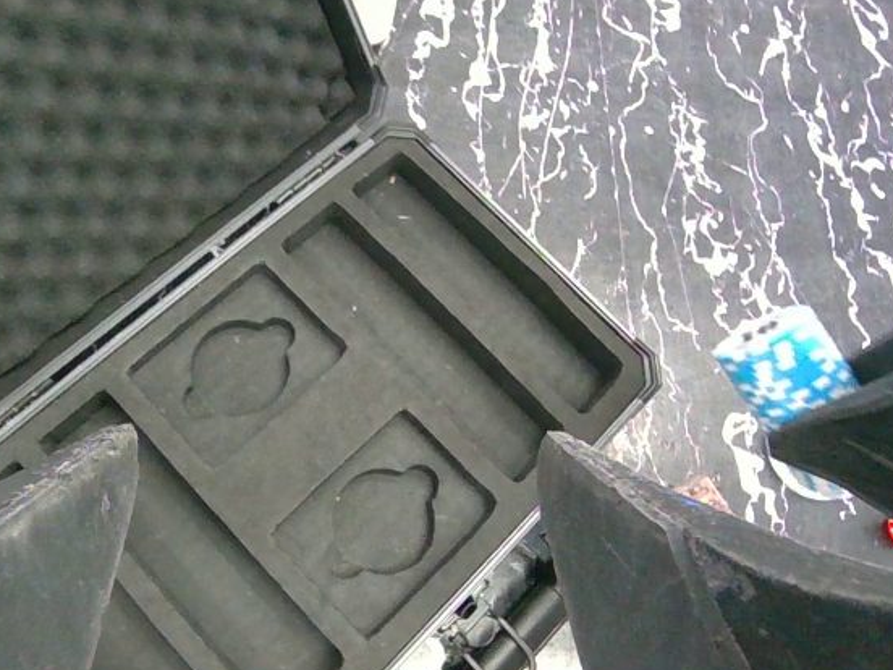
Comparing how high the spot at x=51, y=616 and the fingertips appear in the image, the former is lower.
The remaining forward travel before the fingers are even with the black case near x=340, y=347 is 156 mm.
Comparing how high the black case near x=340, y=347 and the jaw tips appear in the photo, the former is higher.
